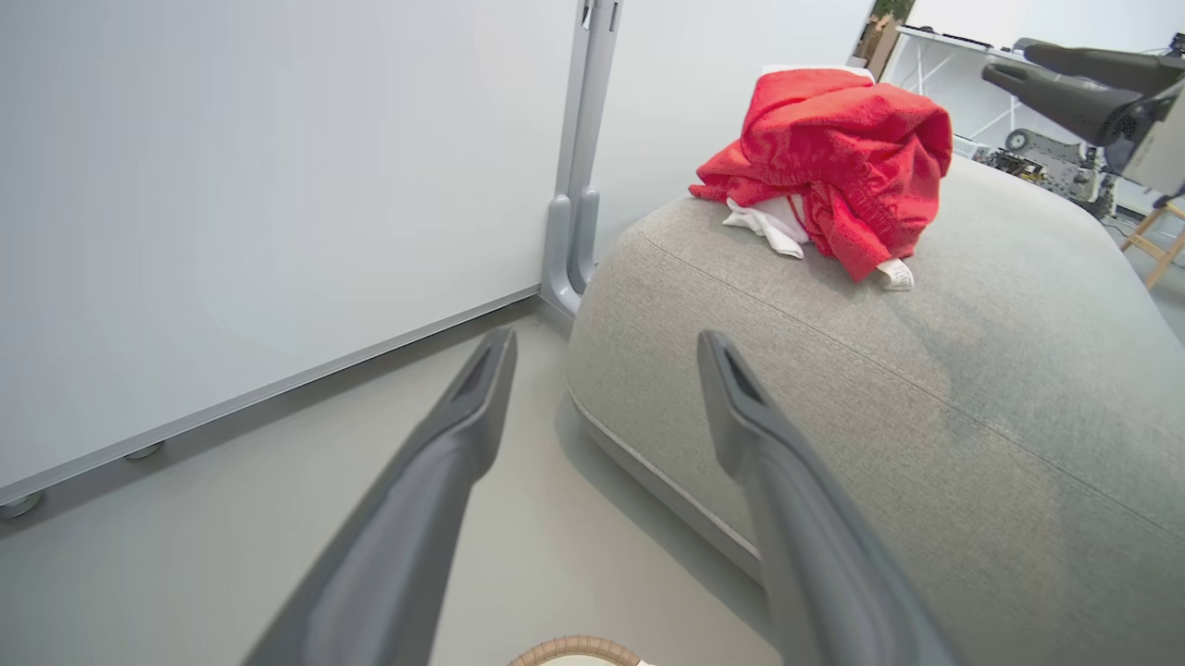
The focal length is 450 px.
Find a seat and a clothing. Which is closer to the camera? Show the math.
Seat: at (926, 445), depth ≈ 30.5 cm
Clothing: at (833, 157), depth ≈ 34.7 cm
Depths: 30.5 < 34.7
Answer: seat
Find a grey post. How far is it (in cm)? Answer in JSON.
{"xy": [580, 185], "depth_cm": 73.1}
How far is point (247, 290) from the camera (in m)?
0.447
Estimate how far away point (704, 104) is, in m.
0.863
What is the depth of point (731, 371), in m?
0.093
